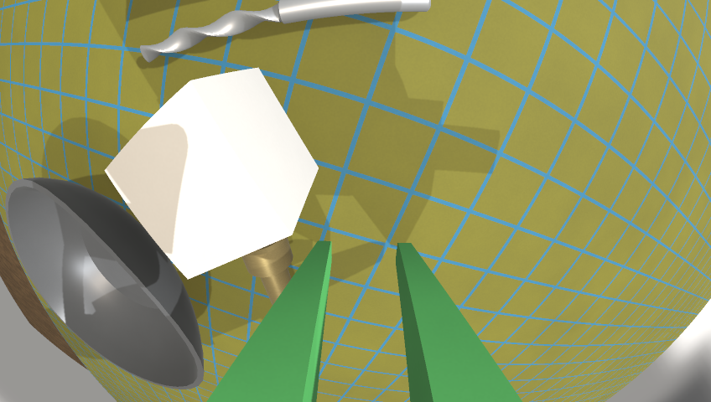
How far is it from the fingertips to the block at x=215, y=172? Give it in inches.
It measures 2.5 in.
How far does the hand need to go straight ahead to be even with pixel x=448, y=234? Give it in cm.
Roughly 0.5 cm ahead of the tips.
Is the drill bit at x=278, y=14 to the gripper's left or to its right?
Left, I think.
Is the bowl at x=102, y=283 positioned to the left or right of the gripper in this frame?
Should be left.
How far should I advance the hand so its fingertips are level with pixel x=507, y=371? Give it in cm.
Around 0.8 cm to go.
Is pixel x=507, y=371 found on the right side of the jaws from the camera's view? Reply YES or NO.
YES
